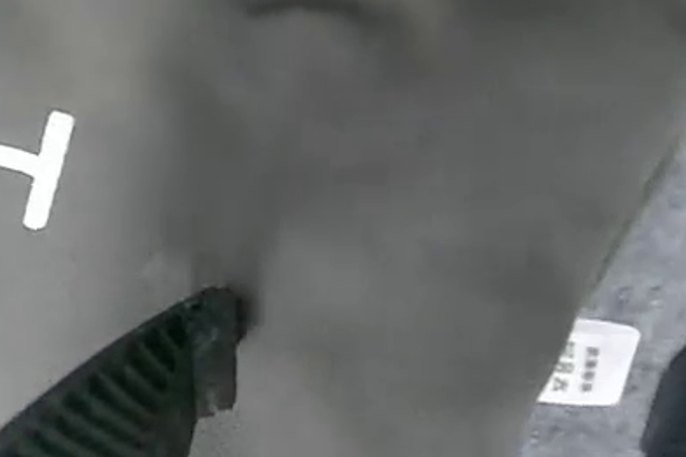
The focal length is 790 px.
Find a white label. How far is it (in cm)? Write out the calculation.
Position in the image: (585, 363)
Edges: (560, 355), (627, 378)
Size in the image = √((627 − 560)² + (378 − 355)²) = 71 px
Actual size ≈ 1.3 cm
Depth = focal length × actual size ÷ size in the image = 790 × 1.3 ÷ 71 = 14.5 cm
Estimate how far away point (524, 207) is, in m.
0.138
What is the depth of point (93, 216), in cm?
14.0
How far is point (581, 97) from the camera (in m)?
0.131
